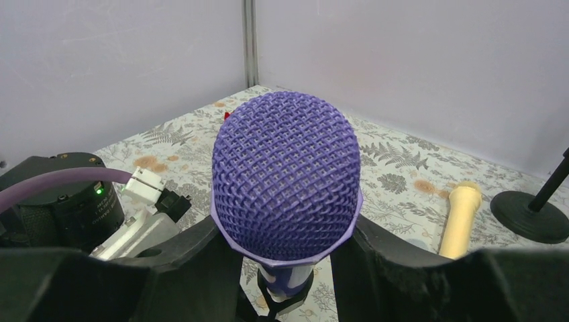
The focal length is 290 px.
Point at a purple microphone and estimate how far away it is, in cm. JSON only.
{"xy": [287, 199], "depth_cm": 8.0}
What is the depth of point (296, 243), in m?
0.085
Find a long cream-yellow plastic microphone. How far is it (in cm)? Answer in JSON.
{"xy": [465, 197], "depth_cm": 47.3}
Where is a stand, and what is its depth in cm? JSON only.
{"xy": [524, 211], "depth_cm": 47.9}
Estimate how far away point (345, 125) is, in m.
0.088
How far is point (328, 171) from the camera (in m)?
0.083
